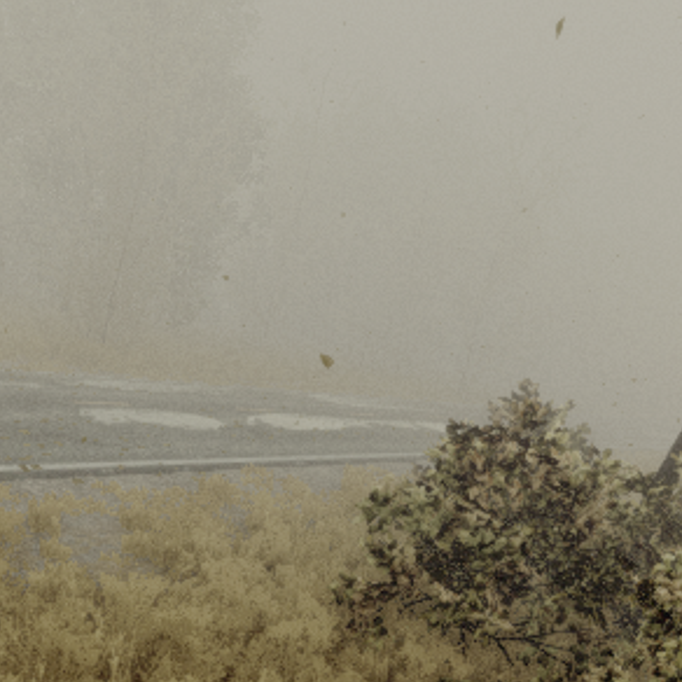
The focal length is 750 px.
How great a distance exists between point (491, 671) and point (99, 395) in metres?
11.6

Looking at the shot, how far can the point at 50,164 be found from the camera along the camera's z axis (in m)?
29.7

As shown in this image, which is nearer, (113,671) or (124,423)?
(113,671)

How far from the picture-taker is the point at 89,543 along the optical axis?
28.6 ft

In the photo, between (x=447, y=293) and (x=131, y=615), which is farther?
(x=447, y=293)

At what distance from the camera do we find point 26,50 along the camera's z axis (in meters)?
31.8

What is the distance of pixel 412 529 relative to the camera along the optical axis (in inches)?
297

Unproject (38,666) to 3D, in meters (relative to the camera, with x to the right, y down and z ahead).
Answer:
(-2.47, 2.65, 5.54)

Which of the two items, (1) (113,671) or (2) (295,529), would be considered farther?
(2) (295,529)

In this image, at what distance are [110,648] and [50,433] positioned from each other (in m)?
7.13

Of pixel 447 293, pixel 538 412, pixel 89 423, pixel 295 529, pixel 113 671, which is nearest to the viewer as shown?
pixel 113 671

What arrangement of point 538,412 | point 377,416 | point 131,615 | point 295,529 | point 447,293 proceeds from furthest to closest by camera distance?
1. point 447,293
2. point 377,416
3. point 295,529
4. point 538,412
5. point 131,615

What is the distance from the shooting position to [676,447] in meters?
9.88

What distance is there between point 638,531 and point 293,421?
11664 mm

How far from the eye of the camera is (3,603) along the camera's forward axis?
6.01m

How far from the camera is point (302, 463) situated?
15.7 meters

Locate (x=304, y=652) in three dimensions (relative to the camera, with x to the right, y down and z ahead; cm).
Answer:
(-36, 309, 697)

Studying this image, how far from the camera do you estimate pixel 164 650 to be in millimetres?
6266

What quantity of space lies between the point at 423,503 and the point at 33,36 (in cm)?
3169

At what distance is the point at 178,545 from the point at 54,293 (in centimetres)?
3205
